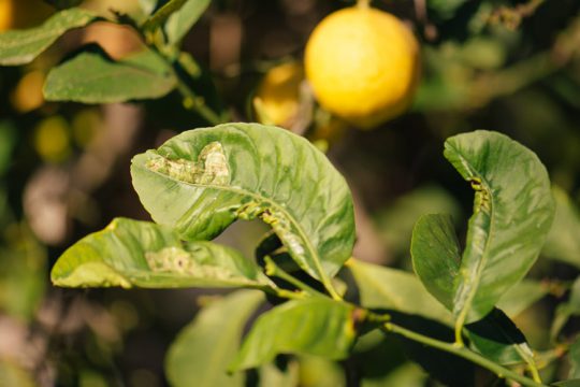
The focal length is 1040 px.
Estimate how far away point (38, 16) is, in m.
0.58
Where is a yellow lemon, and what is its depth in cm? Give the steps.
Location: (362, 65)
Edge pixels: (337, 11), (388, 118)
Apparent span = sqrt((388 - 337)**2 + (118 - 11)**2) = 119 px
Physical span ~ 6.0 cm
Depth = focal length * physical span / apparent span = 1040 * 6.0 / 119 = 52.4 cm
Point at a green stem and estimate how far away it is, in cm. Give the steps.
Location: (180, 82)
Edge pixels: (145, 25), (213, 124)
Apparent span = sqrt((213 - 145)**2 + (124 - 25)**2) = 120 px
Physical span ~ 5.9 cm
Depth = focal length * physical span / apparent span = 1040 * 5.9 / 120 = 51.1 cm
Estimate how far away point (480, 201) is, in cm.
40.5
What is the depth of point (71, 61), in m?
0.49
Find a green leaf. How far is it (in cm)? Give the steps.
Location: (251, 190)
Edge pixels: (133, 158), (352, 220)
Apparent span = sqrt((352 - 133)**2 + (220 - 158)**2) = 228 px
Physical span ~ 8.8 cm
Depth = focal length * physical span / apparent span = 1040 * 8.8 / 228 = 40.1 cm
